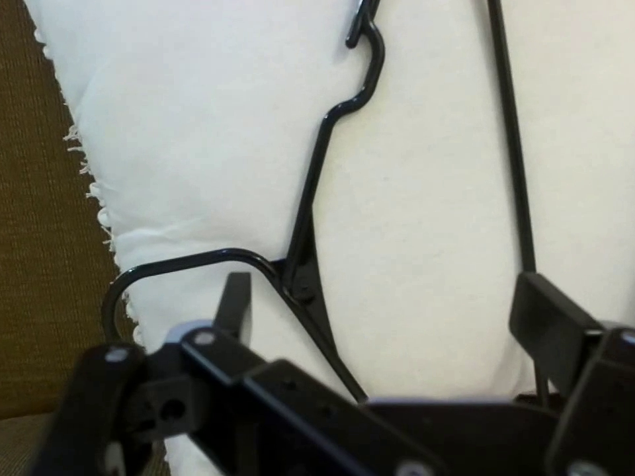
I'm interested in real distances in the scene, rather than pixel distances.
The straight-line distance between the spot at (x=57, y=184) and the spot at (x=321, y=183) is 12.4 inches.
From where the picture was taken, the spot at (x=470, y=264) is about 10.3 inches away.
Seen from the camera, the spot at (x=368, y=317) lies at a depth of 10.3 inches.
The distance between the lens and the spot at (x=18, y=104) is 17.2 inches.
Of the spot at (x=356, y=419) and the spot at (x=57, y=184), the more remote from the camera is the spot at (x=57, y=184).
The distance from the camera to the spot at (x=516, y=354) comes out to 10.7 inches.
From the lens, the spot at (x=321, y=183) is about 10.1 inches away.
